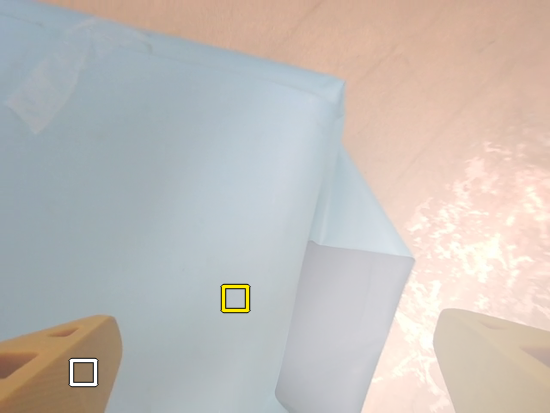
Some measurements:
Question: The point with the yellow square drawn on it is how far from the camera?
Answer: 0.107 metres

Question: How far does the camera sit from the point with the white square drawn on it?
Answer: 0.078 metres

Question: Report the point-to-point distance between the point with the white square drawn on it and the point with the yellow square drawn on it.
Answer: 0.045 metres

